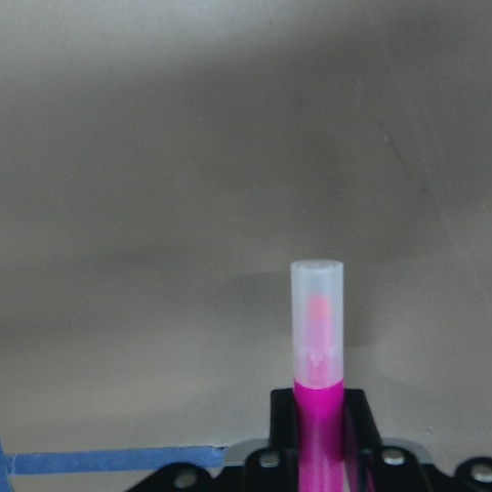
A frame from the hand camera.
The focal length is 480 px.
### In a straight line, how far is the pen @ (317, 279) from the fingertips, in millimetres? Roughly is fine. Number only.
51

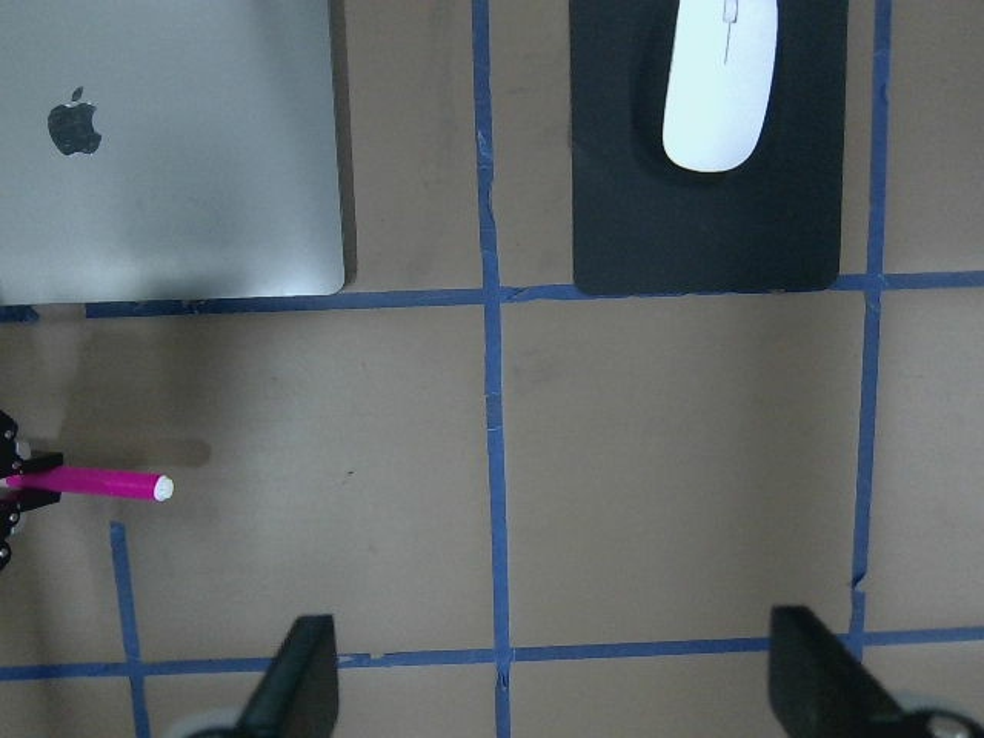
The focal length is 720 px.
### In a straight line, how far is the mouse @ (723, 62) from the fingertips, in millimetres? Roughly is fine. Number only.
357

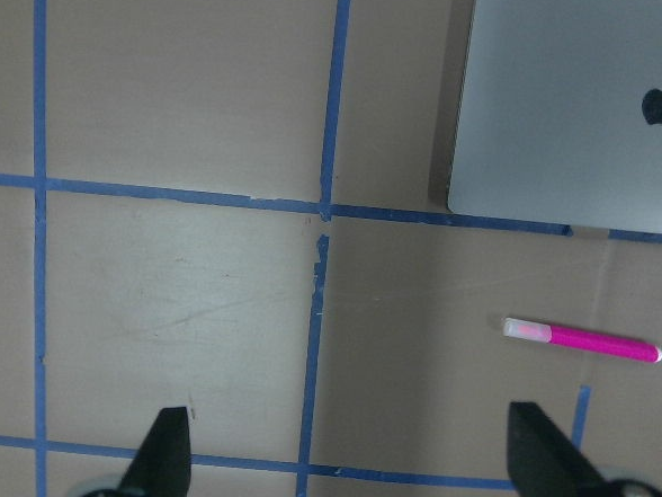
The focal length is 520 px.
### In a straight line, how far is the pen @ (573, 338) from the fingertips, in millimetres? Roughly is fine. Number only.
353

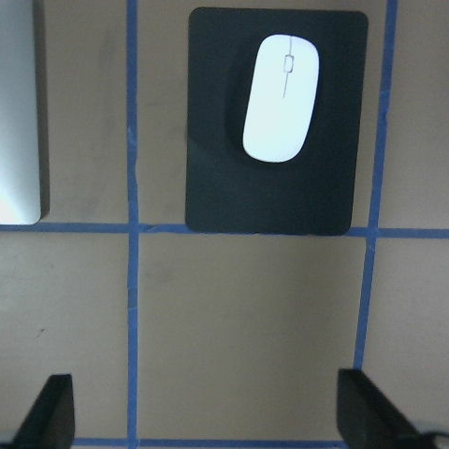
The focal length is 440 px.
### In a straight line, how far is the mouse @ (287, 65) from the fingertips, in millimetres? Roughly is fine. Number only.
312

